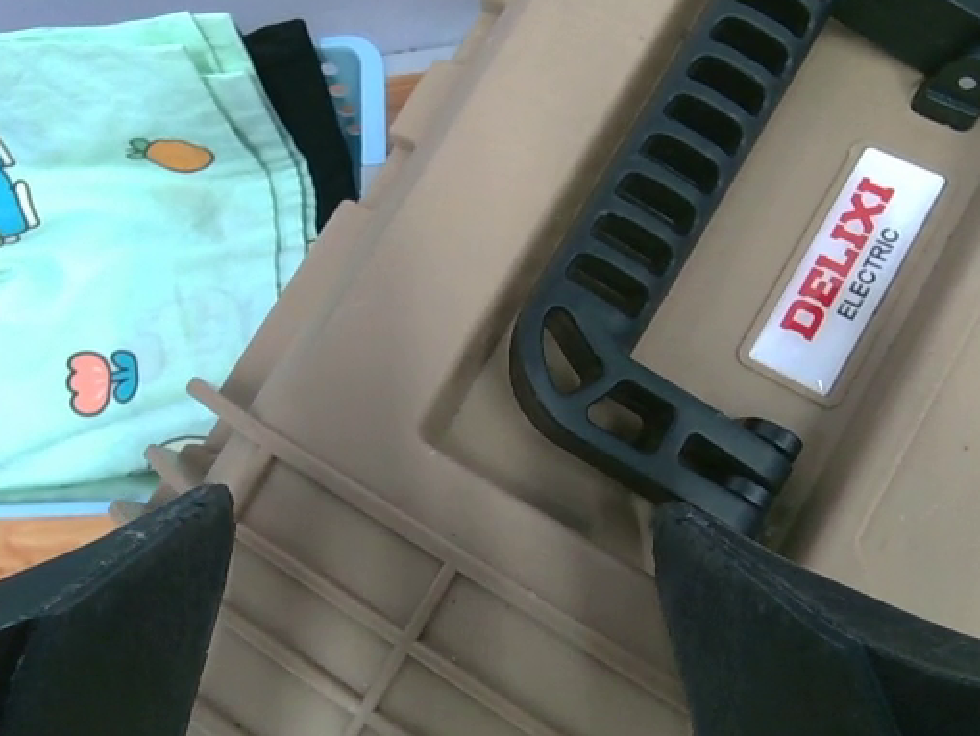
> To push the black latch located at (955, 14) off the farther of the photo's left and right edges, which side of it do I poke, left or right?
Right.
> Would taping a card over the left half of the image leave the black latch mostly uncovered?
Yes.
